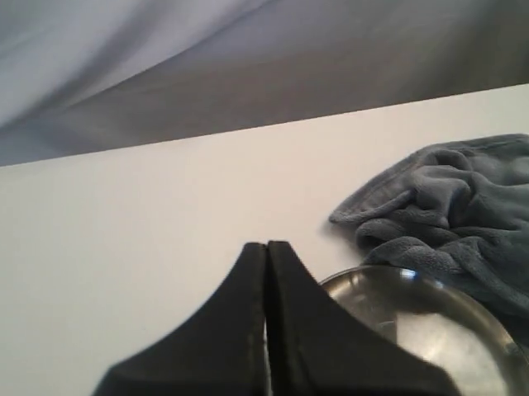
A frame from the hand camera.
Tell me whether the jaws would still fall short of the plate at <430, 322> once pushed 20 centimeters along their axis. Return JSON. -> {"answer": true}
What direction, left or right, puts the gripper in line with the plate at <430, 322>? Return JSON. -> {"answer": "right"}
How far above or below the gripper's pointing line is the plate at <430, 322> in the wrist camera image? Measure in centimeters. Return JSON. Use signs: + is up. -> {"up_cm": -23.9}
